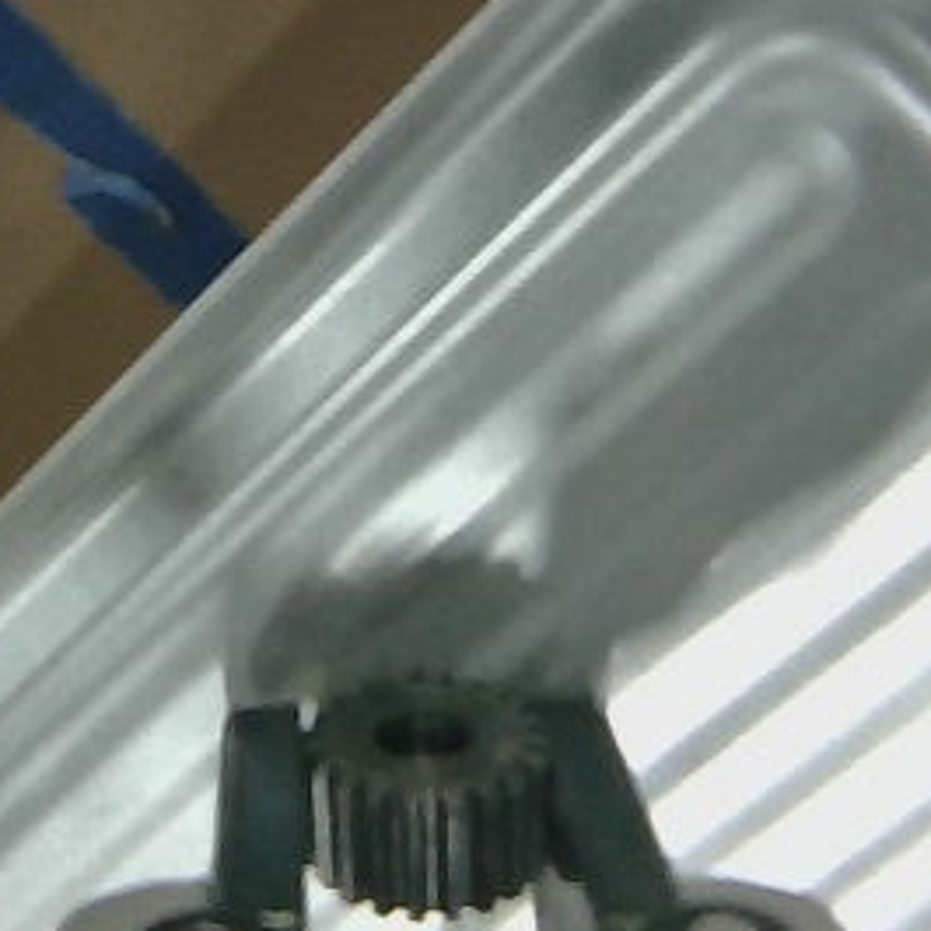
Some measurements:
the small black toothed bearing gear width (real): 2.0cm.
the small black toothed bearing gear distance from viewpoint: 13.9cm.
